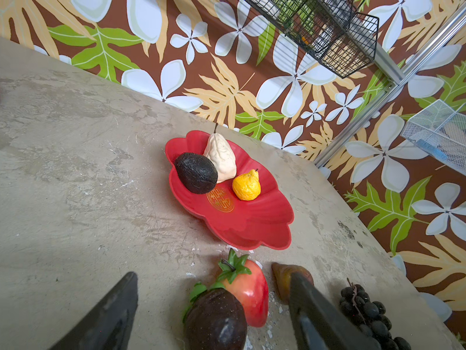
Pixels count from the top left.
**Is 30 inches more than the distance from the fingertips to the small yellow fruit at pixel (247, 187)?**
Yep

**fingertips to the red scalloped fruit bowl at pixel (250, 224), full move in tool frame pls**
Right by 2.8 inches, then down by 6.0 inches, then forward by 8.7 inches

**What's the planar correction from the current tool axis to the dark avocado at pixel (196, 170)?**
Left by 0.9 inches, then down by 1.9 inches

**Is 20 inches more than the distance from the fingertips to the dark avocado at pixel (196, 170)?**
Yep

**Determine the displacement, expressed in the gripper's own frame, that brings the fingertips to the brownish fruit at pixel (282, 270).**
Right by 4.1 inches, then down by 6.4 inches, then forward by 5.4 inches

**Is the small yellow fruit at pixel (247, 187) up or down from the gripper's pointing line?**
Down

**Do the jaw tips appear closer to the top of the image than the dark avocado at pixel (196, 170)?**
Nope

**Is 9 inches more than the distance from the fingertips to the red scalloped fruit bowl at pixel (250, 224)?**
Nope

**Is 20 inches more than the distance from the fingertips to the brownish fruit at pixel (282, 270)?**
Yep

